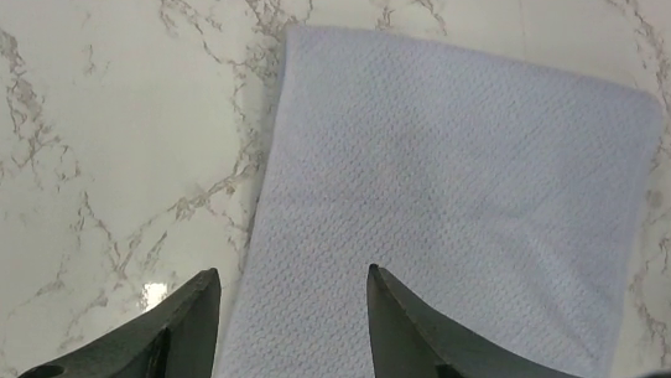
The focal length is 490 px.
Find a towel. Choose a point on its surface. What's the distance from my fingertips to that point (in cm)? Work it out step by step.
Where the fingertips would meet: pixel (291, 282), depth ≈ 14.9 cm
Towel: pixel (480, 175), depth ≈ 31.2 cm
Ahead = object depth - fingertip depth = 31.2 - 14.9 = 16.3 cm
Right of the fingertips ≈ 12.0 cm
Down from the fingertips ≈ -4.8 cm
Straight-line distance = √(ahead² + right² + down²) = √(16.3² + 12.0² + (-4.8)²) = 20.8 cm
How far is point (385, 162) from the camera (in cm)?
30.7
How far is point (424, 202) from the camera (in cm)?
30.6
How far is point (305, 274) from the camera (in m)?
0.29
